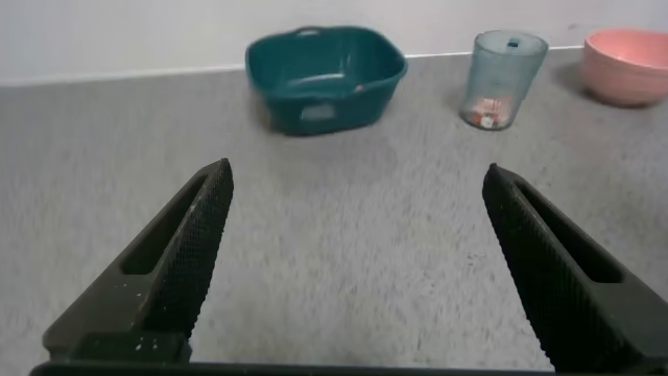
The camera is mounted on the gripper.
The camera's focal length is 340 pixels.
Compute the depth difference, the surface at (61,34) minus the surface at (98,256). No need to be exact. Approximately 247 mm.
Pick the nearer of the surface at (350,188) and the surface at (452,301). The surface at (452,301).
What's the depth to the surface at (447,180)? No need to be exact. Approximately 395 mm.
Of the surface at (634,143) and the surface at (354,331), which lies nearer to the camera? The surface at (354,331).
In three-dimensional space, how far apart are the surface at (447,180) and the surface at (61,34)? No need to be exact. Approximately 680 mm.
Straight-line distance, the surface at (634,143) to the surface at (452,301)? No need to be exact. Approximately 358 mm.
